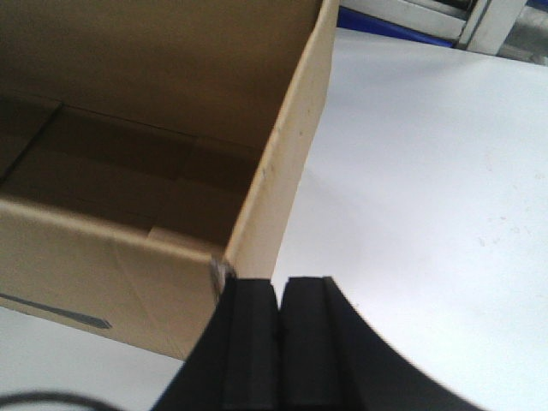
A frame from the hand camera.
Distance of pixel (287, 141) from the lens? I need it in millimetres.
~276 mm

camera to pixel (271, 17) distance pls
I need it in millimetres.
~366 mm

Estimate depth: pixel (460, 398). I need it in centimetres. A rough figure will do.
~6 cm

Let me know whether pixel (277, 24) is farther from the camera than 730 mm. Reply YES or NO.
NO

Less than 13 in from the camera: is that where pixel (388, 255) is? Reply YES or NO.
NO

